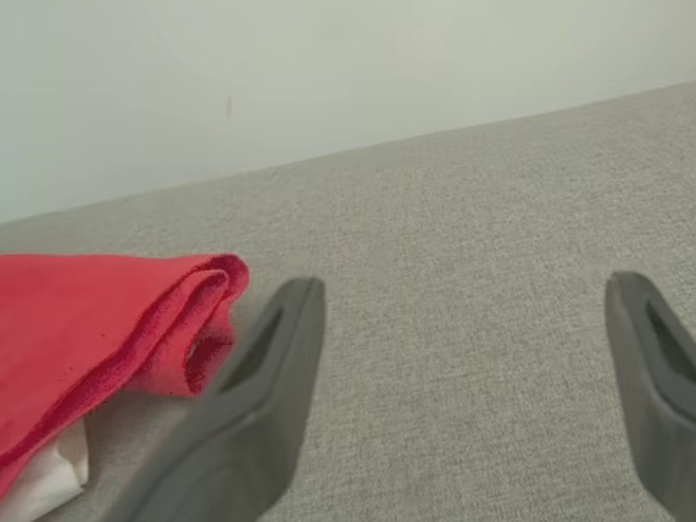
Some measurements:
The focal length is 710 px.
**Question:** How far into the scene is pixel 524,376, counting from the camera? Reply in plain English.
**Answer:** 22.5 cm or so.

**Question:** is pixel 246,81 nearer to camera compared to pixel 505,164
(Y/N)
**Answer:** N

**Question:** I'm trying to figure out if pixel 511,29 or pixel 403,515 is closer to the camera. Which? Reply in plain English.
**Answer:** The nearer one is pixel 403,515.

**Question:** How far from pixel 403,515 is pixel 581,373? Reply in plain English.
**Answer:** About 7.3 cm.

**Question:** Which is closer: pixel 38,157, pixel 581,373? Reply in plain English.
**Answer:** Pixel 581,373, it seems.

